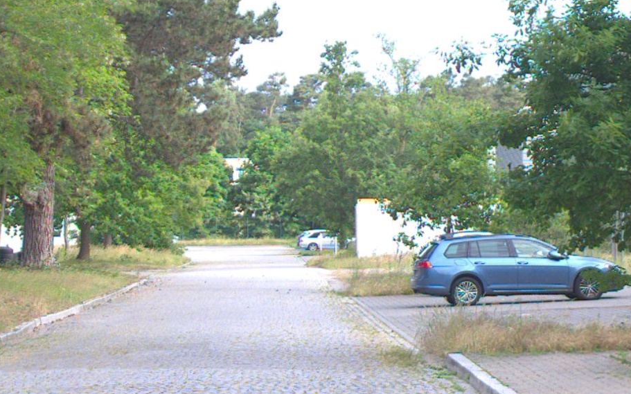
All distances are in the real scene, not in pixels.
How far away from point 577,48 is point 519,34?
6.03 feet

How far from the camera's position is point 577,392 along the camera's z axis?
21383mm

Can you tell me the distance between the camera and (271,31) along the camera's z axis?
73665mm

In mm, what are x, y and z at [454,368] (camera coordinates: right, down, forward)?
(1591, 1966, 27283)

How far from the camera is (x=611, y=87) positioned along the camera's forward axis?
29808 millimetres

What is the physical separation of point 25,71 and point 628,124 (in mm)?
10925

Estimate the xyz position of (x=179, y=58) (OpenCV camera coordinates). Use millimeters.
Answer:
(-3684, -3703, 64090)

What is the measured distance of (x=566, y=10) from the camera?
2810 cm

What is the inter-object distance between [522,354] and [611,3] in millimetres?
4582

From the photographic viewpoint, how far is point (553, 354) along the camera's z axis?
26.9 meters

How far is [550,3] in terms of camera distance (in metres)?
28.6

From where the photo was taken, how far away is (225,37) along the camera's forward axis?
2572 inches

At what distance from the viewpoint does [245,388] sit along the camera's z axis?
23.0 meters

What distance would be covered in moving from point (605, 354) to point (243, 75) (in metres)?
49.3

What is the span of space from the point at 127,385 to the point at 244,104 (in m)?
56.4

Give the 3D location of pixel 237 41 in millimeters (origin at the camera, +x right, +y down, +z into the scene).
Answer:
(-2321, -4565, 70328)

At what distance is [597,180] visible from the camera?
28560 mm
